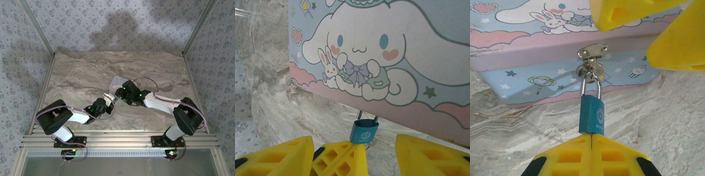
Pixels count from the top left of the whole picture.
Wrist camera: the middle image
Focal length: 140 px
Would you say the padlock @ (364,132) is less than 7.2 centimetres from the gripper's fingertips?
yes
